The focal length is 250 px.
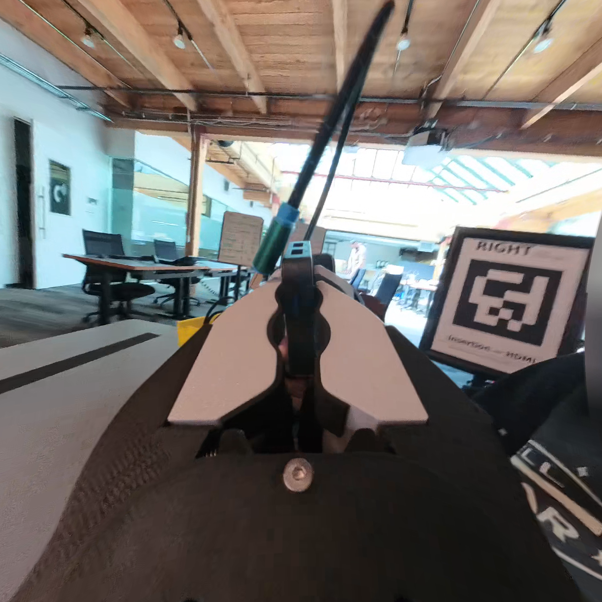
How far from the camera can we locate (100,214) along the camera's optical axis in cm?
487.4

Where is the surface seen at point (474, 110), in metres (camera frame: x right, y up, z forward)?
(2.421, 2.657, 3.529)

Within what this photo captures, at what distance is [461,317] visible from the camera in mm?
547

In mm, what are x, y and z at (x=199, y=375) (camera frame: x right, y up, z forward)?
(-30, -22, 75)

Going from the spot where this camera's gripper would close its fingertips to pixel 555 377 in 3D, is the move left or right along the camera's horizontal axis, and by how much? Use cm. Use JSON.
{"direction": "right", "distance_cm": 27.3}

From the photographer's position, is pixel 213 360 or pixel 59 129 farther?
pixel 59 129

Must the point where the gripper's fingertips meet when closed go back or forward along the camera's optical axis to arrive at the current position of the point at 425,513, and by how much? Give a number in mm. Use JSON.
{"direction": "back", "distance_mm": 99}

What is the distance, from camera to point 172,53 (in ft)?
11.14

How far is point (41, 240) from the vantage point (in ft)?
12.66

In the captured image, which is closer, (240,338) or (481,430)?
(481,430)

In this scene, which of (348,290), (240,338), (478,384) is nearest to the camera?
(240,338)

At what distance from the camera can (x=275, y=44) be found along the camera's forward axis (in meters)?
3.01

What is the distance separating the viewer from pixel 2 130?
3.39m

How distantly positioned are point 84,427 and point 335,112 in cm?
47.9

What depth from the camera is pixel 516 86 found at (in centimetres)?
309.6

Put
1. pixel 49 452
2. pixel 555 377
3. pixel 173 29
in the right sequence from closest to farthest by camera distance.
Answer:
pixel 555 377 < pixel 49 452 < pixel 173 29

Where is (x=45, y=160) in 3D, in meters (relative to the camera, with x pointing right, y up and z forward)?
(-3.788, 2.088, 3.751)

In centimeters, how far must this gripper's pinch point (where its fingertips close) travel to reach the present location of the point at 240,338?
6.4

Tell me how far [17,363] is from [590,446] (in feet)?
2.72

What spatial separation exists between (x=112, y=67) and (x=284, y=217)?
5896 mm

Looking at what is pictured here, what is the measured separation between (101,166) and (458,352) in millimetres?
6433

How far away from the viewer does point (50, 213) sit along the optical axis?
3.99 metres

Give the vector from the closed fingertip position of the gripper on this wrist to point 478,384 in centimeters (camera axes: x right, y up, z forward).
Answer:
(38.0, -18.7, 39.5)

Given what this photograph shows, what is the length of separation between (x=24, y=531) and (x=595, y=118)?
543.5 centimetres

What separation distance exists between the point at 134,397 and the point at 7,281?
5.60m

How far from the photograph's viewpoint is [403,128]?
377.2 cm
